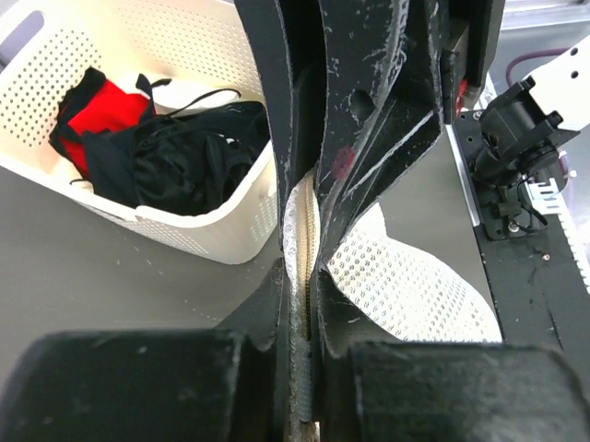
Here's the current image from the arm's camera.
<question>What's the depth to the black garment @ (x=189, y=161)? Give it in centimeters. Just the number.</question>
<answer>43.5</answer>
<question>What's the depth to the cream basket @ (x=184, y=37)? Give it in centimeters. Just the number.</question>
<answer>48.4</answer>
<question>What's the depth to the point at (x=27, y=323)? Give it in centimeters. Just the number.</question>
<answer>45.3</answer>
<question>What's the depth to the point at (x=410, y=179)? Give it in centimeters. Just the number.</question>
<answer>50.6</answer>
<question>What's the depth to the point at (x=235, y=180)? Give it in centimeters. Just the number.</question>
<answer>38.9</answer>
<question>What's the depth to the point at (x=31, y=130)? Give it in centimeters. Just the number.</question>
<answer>46.8</answer>
